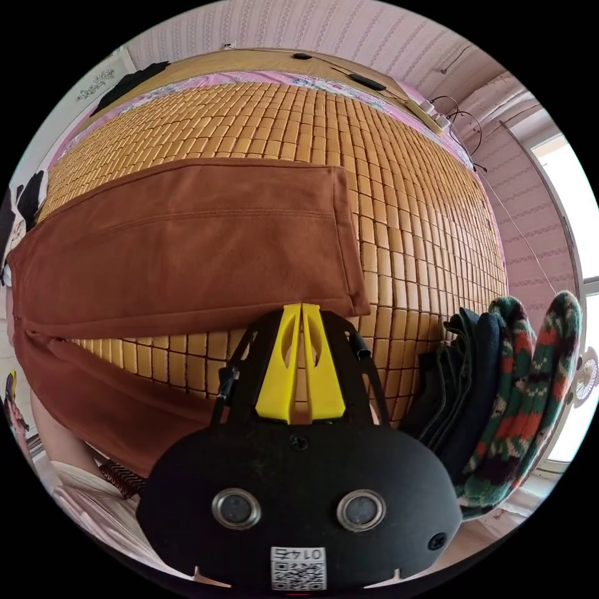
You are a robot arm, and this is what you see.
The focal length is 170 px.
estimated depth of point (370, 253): 6.6 inches
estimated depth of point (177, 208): 5.2 inches
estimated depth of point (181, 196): 5.2 inches
